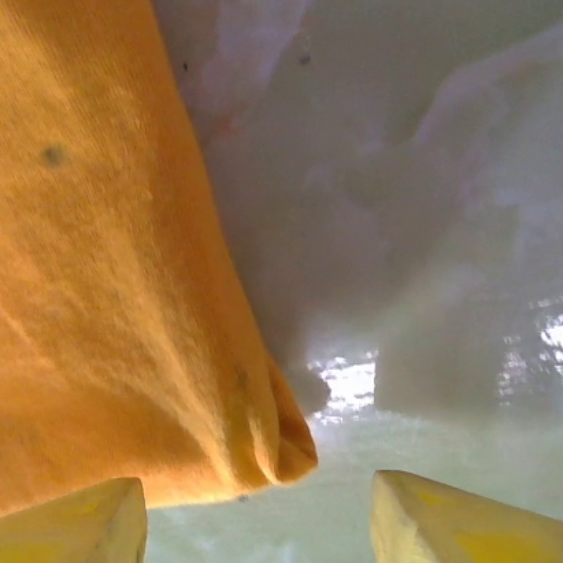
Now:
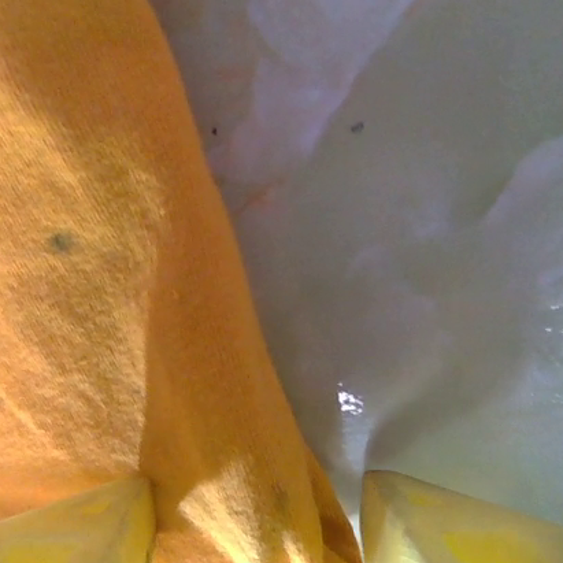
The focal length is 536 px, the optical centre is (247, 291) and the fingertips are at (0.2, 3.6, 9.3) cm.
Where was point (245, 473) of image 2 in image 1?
[210, 354]
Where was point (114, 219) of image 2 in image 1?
[97, 132]
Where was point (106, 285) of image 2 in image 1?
[89, 195]
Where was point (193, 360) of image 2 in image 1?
[165, 253]
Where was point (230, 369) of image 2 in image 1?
[197, 259]
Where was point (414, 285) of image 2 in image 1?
[356, 198]
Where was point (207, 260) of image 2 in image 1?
[176, 164]
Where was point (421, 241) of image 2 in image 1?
[361, 159]
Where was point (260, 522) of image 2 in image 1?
[225, 399]
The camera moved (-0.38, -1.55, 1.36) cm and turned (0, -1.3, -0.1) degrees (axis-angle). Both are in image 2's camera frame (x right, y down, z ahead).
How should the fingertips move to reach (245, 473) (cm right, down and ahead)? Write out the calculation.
Match in image 1: (210, 354)
Lens distortion: small
Corrected for the turn = (210, 354) rotated by (0, 1.3, 0.1) degrees = (222, 354)
Disparity in y = 354 − 473 = -119 px
Pixels from centre = 354 − 291 = 63 px
Depth = (focal length × move down − pixels from centre × move ahead) / disparity = (536 × (-1.55) − 63 × 1.36) / (-119) = (-830.8 − 85.68) / (-119) = -916.48 / (-119) = 7.7 cm
Right of the camera = (x − centre x) × depth / focal length = (245 − 247) × 7.7 / 536 = 0.0 cm
Down from the camera = (y − centre y) × depth / focal length = (473 − 291) × 7.7 / 536 = 2.6 cm
From the fingertips = (right, down, depth) − fingertips = (0.0, 2.6, 7.7) − (0.2, 3.6, 9.3) = (-0.2, -1.0, -1.6) cm
Between the fingers? maybe
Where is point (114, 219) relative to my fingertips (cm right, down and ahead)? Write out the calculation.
Match in image 1: (97, 132)
Lens distortion: small
Corrected for the turn = (97, 132) rotated by (0, 1.3, 0.1) degrees = (110, 133)
Disparity in y = 133 − 219 = -86 px
Pixels from centre = 133 − 291 = -158 px
Depth = (focal length × move down − pixels from centre × move ahead) / disparity = (536 × (-1.55) − (-158) × 1.36) / (-86) = (-830.8 − (-214.88)) / (-86) = -615.92 / (-86) = 7.2 cm
Right of the camera = (x − centre x) × depth / focal length = (114 − 247) × 7.2 / 536 = -1.8 cm
Down from the camera = (y − centre y) × depth / focal length = (219 − 291) × 7.2 / 536 = -1.0 cm
From the fingertips = (right, down, depth) − fingertips = (-1.8, -1.0, 7.2) − (0.2, 3.6, 9.3) = (-2.0, -4.6, -2.1) cm
Between the fingers? no
